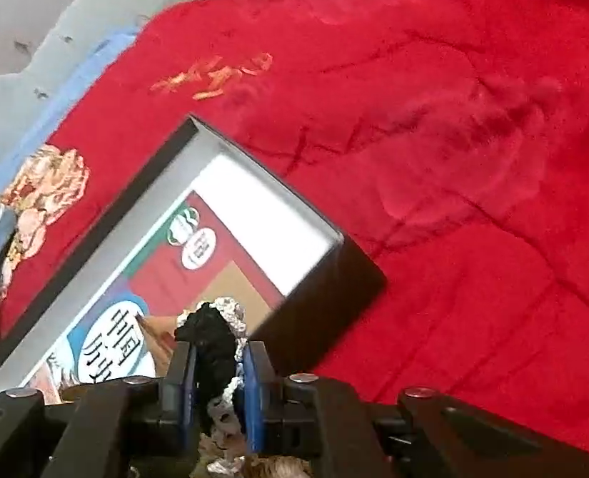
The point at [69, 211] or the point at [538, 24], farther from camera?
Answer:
point at [69, 211]
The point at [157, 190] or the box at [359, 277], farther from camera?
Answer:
point at [157, 190]
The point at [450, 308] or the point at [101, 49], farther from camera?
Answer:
point at [101, 49]
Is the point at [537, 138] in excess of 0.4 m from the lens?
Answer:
Nope.
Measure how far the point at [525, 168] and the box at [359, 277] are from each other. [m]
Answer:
0.090
